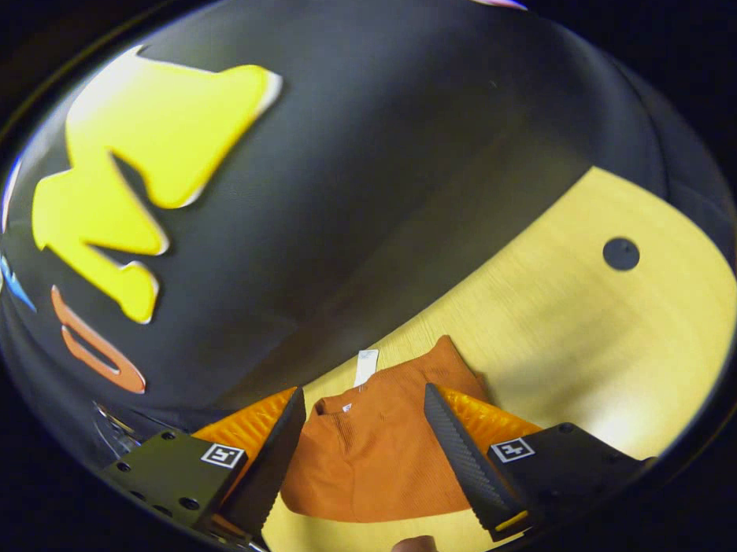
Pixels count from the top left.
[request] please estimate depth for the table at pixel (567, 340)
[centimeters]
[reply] Roughly 23.6 cm.
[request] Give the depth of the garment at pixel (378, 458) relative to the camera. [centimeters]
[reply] Roughly 28.9 cm.
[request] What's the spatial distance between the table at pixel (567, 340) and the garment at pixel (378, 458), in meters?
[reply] Roughly 0.328 m.
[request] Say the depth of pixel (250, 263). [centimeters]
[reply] Roughly 25.5 cm.
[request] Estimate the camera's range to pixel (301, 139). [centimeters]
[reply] Roughly 18.3 cm.
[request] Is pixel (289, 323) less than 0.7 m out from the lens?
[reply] Yep.
